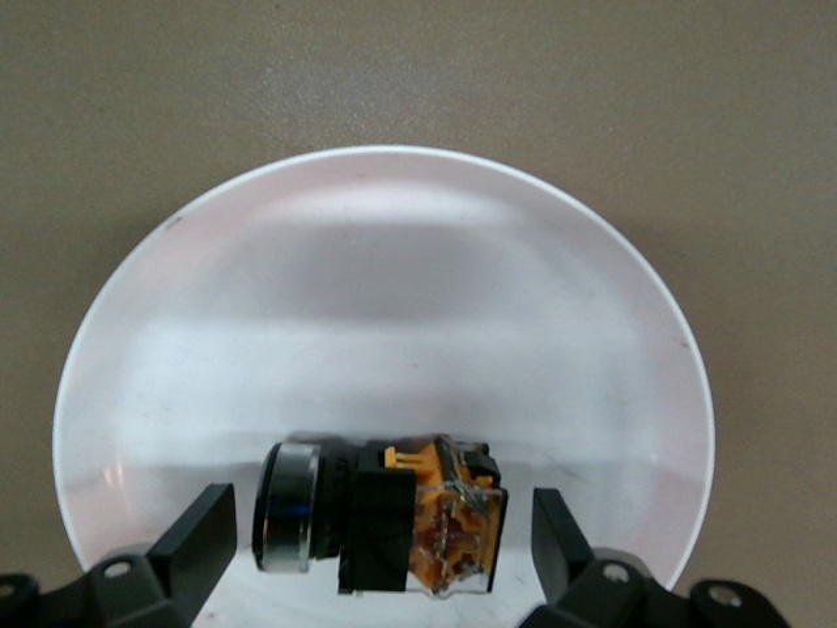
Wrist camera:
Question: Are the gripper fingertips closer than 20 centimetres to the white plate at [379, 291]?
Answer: yes

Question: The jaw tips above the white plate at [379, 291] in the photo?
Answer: no

